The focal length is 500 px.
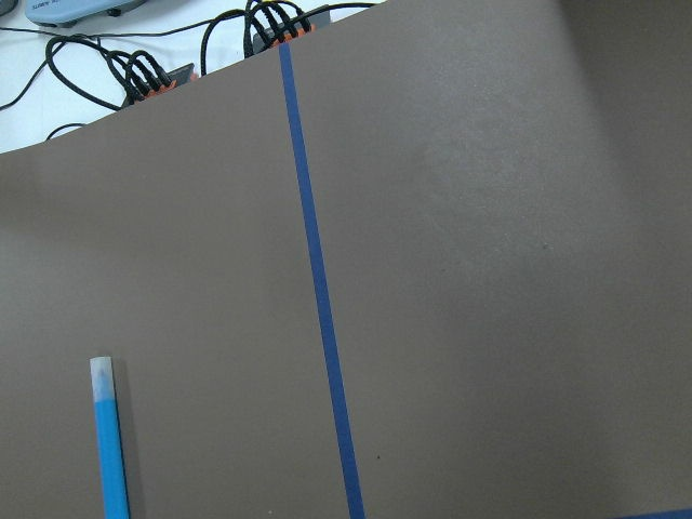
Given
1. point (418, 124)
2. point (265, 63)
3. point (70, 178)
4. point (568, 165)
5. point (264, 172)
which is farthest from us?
point (70, 178)

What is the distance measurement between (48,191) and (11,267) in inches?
3.16

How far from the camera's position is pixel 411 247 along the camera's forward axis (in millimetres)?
357

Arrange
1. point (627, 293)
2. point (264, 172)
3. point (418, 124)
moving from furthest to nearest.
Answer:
point (264, 172) > point (418, 124) > point (627, 293)

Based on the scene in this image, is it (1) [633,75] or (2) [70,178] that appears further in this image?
(2) [70,178]

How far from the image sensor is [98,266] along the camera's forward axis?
0.443 meters

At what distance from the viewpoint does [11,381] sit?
0.441m

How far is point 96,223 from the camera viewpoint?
45.7 centimetres

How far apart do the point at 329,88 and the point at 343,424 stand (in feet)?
0.870

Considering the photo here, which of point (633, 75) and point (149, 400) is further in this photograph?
point (149, 400)

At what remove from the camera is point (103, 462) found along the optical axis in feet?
1.246

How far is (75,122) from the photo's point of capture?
25.89 inches

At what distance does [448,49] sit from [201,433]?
348mm

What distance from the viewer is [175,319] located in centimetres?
40.4

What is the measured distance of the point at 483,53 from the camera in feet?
1.241

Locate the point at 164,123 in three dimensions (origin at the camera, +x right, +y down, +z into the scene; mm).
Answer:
(-168, -124, 461)

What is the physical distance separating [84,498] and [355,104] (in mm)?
377

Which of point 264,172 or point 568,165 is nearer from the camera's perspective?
point 568,165

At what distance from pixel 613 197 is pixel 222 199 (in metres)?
0.294

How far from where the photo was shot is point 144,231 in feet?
1.433

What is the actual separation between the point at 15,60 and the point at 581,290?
2.697ft

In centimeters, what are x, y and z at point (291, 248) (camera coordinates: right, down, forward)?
(-4.3, -0.7, 38.7)

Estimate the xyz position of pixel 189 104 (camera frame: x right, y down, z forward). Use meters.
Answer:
(-0.144, -0.141, 0.458)
